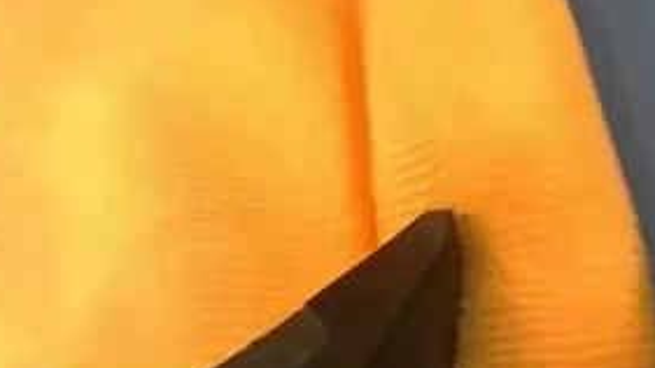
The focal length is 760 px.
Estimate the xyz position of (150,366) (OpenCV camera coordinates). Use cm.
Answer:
(-2.7, 2.9, 13.1)

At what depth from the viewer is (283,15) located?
0.143 meters

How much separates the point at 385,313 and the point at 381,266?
0.013 metres

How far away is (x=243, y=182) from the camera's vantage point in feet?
0.444

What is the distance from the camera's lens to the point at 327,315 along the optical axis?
76 mm

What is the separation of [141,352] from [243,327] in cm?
1.8

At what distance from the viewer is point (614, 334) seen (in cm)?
10.3

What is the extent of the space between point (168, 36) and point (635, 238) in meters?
0.094

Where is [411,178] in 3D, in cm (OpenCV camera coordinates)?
(1.4, -0.1, 12.2)

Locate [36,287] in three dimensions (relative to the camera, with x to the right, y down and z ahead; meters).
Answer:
(-0.048, 0.017, 0.144)

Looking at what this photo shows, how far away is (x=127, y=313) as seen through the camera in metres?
0.136

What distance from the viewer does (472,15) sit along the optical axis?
0.410 ft

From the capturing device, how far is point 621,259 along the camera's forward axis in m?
0.106

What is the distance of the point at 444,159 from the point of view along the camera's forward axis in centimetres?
12.0

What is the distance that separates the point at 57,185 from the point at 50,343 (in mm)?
28

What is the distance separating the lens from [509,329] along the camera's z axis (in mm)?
109

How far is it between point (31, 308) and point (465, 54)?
0.279 feet

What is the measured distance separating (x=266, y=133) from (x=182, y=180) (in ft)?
0.054
